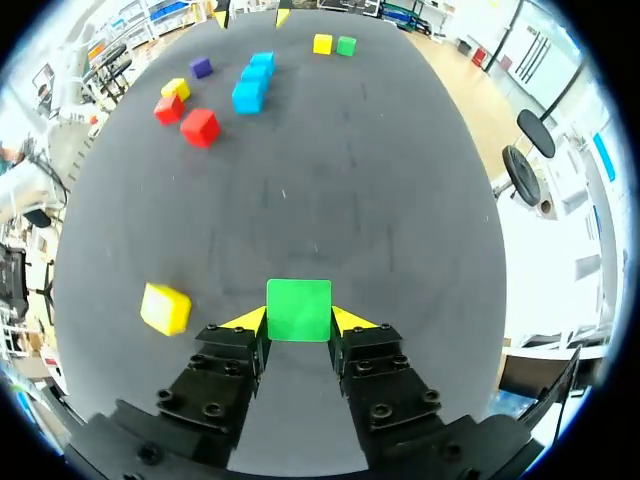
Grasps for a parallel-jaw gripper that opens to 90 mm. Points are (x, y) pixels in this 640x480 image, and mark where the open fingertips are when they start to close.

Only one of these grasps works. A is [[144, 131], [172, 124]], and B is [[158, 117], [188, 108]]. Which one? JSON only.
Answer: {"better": "B", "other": "slips"}

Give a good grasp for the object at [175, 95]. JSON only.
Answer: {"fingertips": [[156, 120], [187, 109]]}

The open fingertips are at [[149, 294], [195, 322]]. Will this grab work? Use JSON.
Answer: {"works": true}

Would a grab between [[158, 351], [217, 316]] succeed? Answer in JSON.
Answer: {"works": false, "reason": "slips"}

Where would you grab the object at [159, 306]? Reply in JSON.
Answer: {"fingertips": [[145, 325], [200, 287]]}

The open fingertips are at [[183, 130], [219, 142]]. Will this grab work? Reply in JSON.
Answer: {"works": true}

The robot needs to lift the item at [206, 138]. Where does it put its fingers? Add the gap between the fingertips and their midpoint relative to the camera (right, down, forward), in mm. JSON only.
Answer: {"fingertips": [[178, 153], [226, 113]], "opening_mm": 74, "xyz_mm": [-120, -117, 203]}

